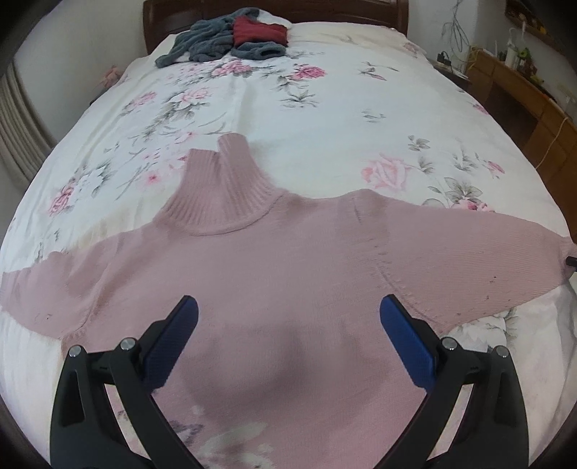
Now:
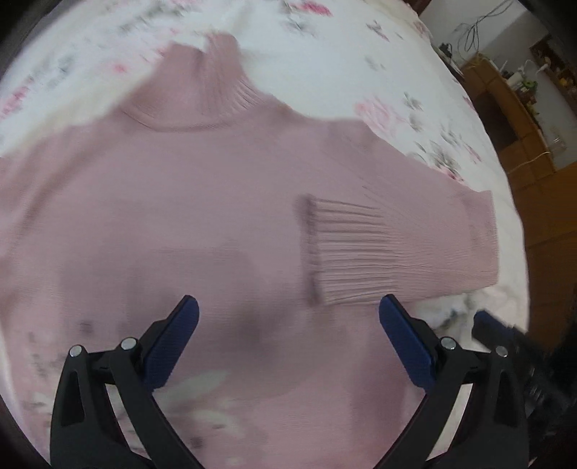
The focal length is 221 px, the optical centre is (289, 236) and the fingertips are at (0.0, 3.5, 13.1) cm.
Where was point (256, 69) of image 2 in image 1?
[267, 160]
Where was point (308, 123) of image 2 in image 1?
[320, 206]
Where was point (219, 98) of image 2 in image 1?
[239, 200]
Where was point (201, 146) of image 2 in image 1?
[231, 246]
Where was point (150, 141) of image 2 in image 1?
[189, 246]
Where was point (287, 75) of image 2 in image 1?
[295, 160]
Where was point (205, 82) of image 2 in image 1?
[225, 186]
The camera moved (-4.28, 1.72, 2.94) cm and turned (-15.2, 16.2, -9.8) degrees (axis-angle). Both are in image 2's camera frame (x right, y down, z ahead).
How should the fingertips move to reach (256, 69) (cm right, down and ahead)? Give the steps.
Match in image 1: (267, 160)
Lens distortion: too large to triangulate
Depth ≈ 21.8 cm
Right of the camera ≈ -4.1 cm
Down from the camera ≈ -21.2 cm
From the fingertips = (right, down, depth) - fingertips = (-4.1, -21.2, 21.8) - (0.0, 3.5, 13.1) = (-4.1, -24.7, 8.7) cm
Between the fingers? no
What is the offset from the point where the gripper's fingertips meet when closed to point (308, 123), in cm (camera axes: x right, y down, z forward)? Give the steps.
Match in image 1: (320, 206)
Lens distortion: small
Corrected for the turn = (320, 206) rotated by (15.2, -16.2, 9.8) degrees = (267, 143)
Disparity in x = 267 - 308 = -41 px
Pixels from centre = 267 - 289 = -22 px
Depth = (focal length · move right - pixels from centre · move ahead) / disparity = (221 · (-4.28) - (-22) · 2.94) / (-41) = (-945.88 - (-64.68)) / (-41) = -881.2 / (-41) = 21.5 cm
Right of the camera ≈ 2.1 cm
Down from the camera ≈ -12.2 cm
From the fingertips = (right, down, depth) - fingertips = (2.1, -12.2, 21.5) - (0.0, 3.5, 13.1) = (2.1, -15.7, 8.4) cm
Between the fingers? no
